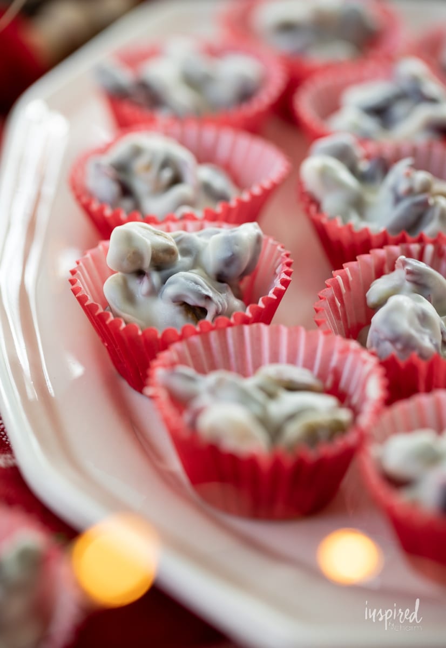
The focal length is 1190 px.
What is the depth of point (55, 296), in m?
0.31
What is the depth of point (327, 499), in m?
0.25
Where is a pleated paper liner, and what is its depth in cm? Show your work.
Location: (275, 467)
Endpoints: (185, 470), (374, 359)
Apparent size = sqrt((374 - 185)**2 + (470 - 359)**2) = 219 px
True size ~ 4.5 cm
Depth = focal length * true size / apparent size = 1190 * 4.5 / 219 = 24.5 cm
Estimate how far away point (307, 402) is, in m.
0.24
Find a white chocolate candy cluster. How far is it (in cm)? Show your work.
Location: (258, 408)
Endpoints: (161, 382), (351, 420)
Apparent size = sqrt((351 - 161)**2 + (420 - 382)**2) = 194 px
True size ~ 3.9 cm
Depth = focal length * true size / apparent size = 1190 * 3.9 / 194 = 23.9 cm
